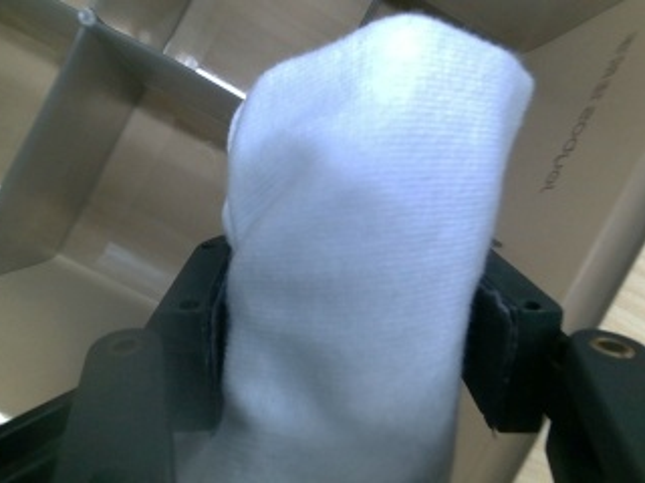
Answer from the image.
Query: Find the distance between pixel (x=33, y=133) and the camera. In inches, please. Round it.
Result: 4 in
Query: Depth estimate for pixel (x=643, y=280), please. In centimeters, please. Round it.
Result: 18 cm
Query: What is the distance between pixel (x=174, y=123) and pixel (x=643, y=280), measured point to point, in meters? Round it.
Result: 0.19 m
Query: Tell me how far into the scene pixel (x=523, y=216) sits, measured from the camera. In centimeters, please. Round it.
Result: 11 cm
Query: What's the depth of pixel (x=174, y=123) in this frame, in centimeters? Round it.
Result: 15 cm
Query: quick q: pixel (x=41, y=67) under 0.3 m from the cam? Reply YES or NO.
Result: YES
